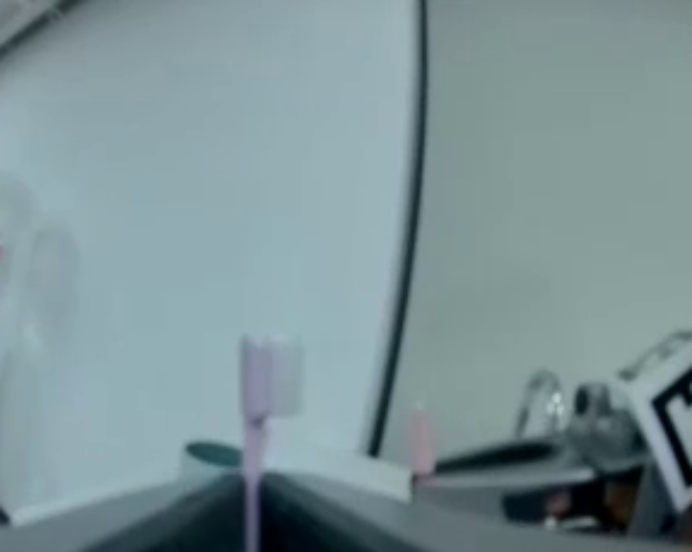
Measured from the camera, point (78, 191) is 1.022 m away.
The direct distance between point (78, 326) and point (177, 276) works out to 0.413 m.
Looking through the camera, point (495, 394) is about 0.762 m away.
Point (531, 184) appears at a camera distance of 0.848 m.
